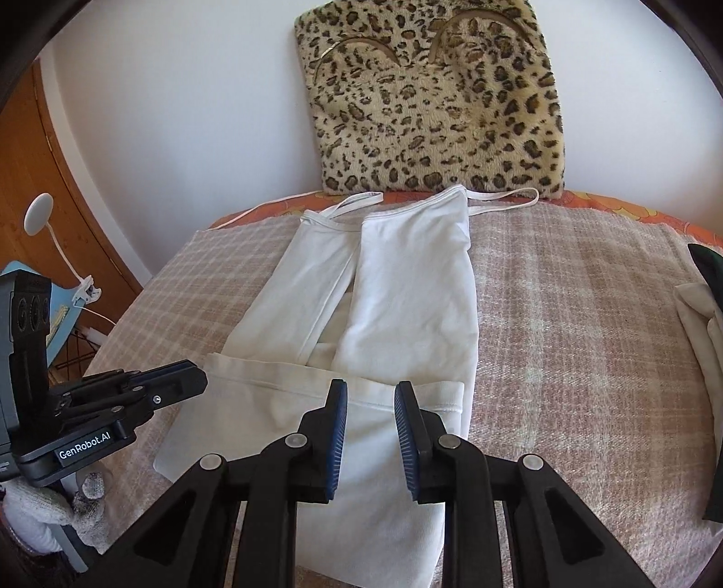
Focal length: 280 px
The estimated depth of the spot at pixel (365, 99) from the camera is thirty-three centimetres.
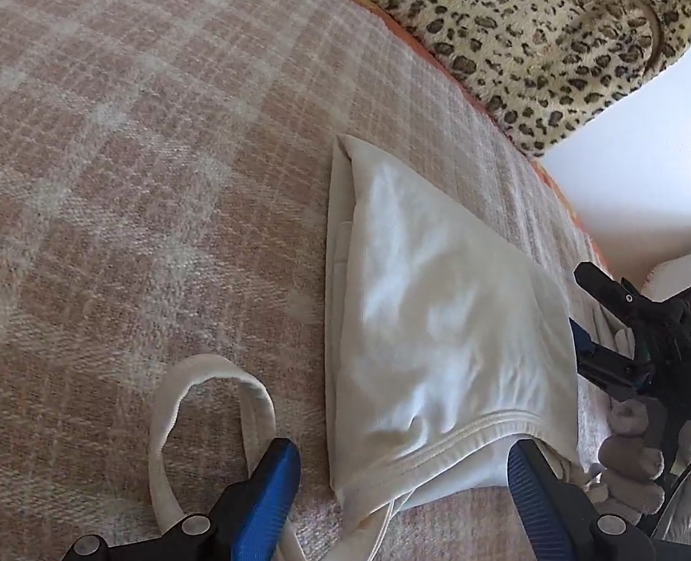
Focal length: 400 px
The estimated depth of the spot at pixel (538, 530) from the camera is seven centimetres.
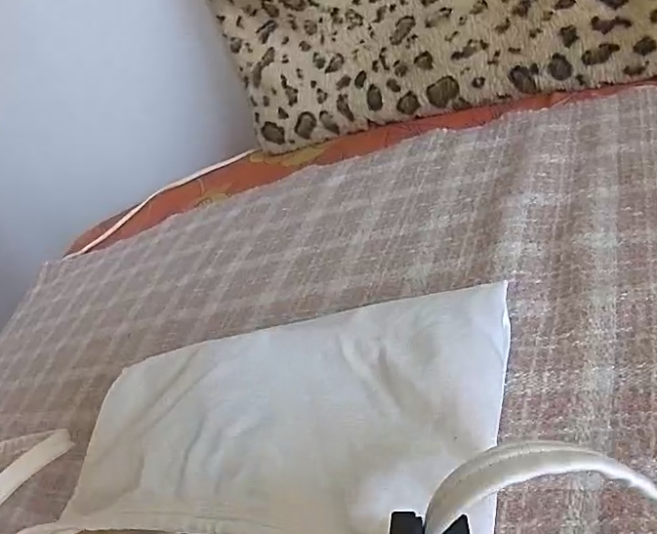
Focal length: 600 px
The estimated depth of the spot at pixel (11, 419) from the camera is forty-three centimetres.
